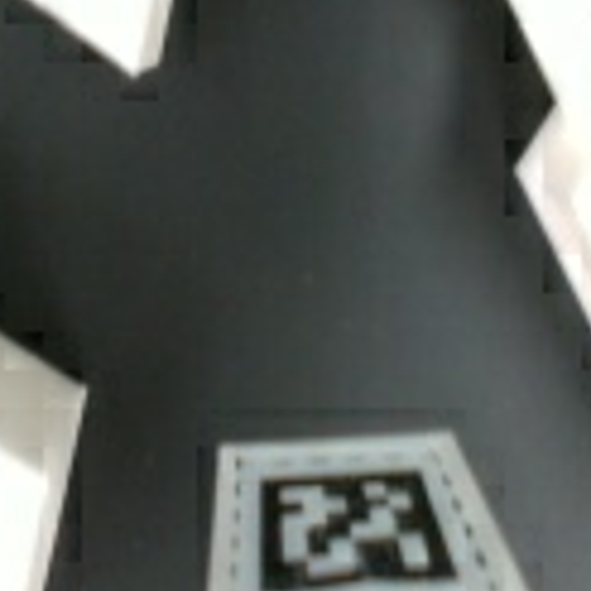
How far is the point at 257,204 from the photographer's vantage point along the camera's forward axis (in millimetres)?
154

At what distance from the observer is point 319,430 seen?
0.160 metres

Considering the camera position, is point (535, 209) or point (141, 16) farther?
point (535, 209)

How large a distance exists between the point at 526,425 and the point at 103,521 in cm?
9.1

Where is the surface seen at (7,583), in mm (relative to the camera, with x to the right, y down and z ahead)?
(-48, 27, 128)

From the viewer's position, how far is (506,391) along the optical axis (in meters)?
0.161

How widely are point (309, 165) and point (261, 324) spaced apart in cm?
2.1

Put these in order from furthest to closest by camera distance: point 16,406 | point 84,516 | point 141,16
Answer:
point 84,516
point 16,406
point 141,16

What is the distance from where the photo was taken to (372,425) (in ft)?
0.527

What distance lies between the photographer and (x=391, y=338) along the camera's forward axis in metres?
0.159

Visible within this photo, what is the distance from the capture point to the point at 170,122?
0.499ft

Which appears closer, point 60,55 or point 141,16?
point 141,16

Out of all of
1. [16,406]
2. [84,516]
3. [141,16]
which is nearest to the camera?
[141,16]

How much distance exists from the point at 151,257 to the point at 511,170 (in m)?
0.074

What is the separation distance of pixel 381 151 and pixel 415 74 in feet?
0.036

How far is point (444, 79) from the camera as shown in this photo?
0.504 ft

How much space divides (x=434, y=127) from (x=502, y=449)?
0.138ft

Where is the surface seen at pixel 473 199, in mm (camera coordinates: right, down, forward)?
(37, -11, 156)

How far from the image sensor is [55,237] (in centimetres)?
15.3

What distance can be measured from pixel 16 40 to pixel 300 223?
0.190ft

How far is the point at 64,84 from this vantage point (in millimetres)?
150

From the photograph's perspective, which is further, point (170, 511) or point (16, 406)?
point (170, 511)

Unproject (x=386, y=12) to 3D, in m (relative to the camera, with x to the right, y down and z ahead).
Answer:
(0.018, -0.032, 0.152)
